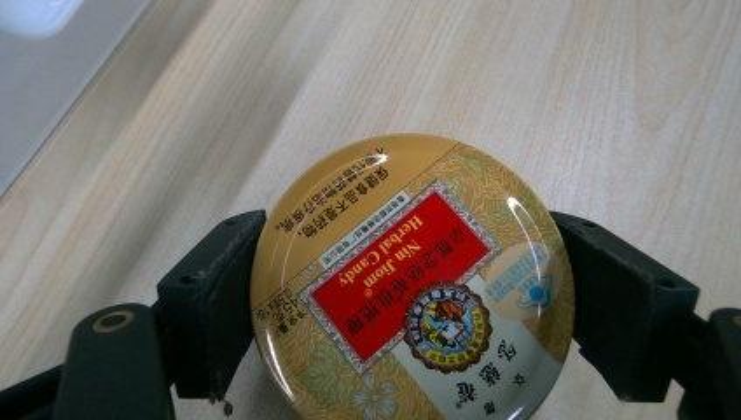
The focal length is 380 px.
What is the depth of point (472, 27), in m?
0.130
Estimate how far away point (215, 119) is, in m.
0.119
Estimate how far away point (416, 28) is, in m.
0.129
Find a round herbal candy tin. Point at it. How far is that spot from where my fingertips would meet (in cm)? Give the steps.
Where the fingertips would meet: pixel (403, 235), depth: about 11.4 cm
Round herbal candy tin: pixel (413, 284), depth: about 7.3 cm
Ahead = object depth - fingertip depth = 7.3 - 11.4 = -4.1 cm
Right of the fingertips: about -0.1 cm
Down from the fingertips: about 0.7 cm
Total distance = sqrt(ahead^2 + right^2 + down^2) = sqrt((-4.1)^2 + (-0.1)^2 + 0.7^2) = 4.2 cm
